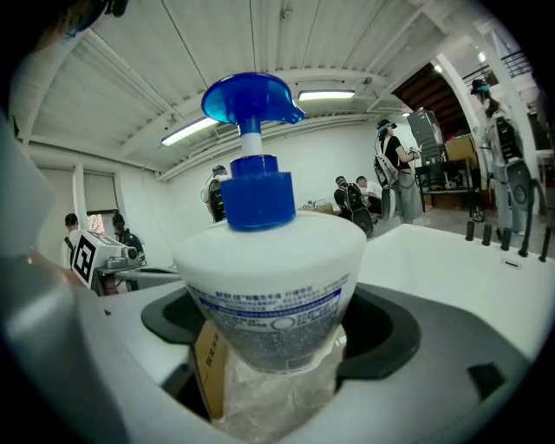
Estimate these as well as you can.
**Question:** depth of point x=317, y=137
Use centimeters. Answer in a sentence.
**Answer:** Relative to the camera, point x=317, y=137 sits at a depth of 314.6 centimeters.

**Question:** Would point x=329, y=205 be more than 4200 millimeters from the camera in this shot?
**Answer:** No.

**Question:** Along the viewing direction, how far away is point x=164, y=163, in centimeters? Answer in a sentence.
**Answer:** In this image, the depth of point x=164, y=163 is roughly 259.2 centimeters.

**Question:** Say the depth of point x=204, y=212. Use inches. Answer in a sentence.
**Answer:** Point x=204, y=212 is at a depth of 123.7 inches.

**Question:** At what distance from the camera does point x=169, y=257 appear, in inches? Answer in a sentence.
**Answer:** Point x=169, y=257 is at a depth of 96.5 inches.

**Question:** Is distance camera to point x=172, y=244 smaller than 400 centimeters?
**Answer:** Yes.

